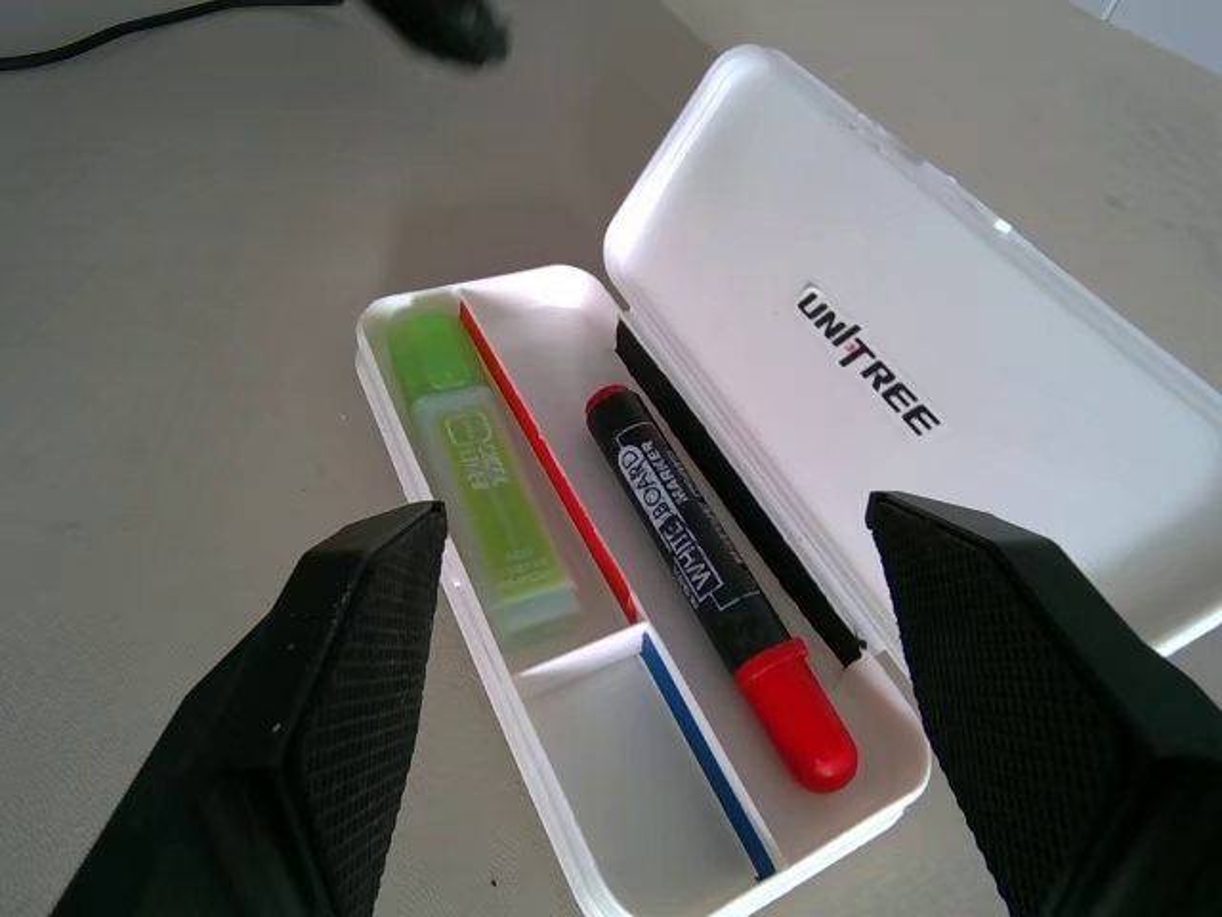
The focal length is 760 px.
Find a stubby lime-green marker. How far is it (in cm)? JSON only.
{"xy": [524, 587], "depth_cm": 18.8}
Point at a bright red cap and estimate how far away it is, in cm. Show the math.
Pixel: (791, 705)
Opposite edges: (770, 735), (831, 704)
Size in the image = √((831 − 770)² + (735 − 704)²) = 68 px
Physical size ≈ 1.6 cm
Distance from the camera = focal length × physical size / size in the image = 760 × 1.6 / 68 = 17.9 cm
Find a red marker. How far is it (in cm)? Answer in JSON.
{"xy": [766, 660], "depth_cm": 18.1}
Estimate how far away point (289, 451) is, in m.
0.228
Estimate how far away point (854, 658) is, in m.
0.189
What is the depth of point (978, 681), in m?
0.075
